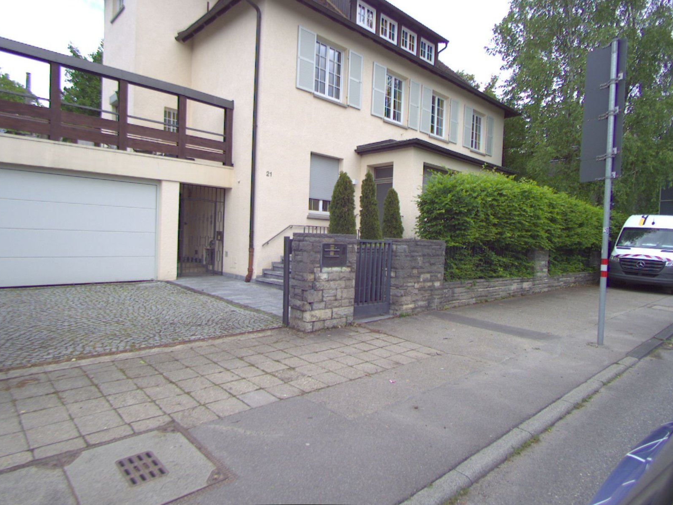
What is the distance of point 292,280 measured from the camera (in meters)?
6.33

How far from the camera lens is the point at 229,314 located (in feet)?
23.7

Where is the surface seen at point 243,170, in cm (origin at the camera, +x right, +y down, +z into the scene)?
(-260, -219, 1146)

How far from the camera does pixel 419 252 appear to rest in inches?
319

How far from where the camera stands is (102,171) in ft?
30.7

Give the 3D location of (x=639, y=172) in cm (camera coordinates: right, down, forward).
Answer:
(1368, -351, 2003)

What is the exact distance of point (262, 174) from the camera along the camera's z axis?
11.0 meters

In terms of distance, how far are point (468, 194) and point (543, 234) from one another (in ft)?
12.7

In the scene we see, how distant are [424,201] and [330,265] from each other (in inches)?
157

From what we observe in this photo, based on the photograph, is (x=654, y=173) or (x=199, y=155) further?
(x=654, y=173)

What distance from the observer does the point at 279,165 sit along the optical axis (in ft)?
37.2

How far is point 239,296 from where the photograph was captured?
8.83 m

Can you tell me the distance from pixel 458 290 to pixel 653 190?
15.0 meters

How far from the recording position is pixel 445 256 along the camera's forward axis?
8731mm

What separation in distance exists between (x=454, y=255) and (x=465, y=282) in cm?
60

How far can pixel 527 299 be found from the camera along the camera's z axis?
10630 millimetres

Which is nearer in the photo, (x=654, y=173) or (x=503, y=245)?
(x=503, y=245)

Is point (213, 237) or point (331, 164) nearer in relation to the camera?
point (213, 237)

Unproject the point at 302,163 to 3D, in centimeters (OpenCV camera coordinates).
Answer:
(-98, -246, 1186)

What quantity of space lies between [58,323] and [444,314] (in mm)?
6499

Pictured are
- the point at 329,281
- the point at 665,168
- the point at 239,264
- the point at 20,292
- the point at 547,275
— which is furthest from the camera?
the point at 665,168

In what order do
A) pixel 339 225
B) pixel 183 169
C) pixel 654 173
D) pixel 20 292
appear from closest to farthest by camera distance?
pixel 20 292
pixel 339 225
pixel 183 169
pixel 654 173

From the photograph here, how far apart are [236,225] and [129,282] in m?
3.20
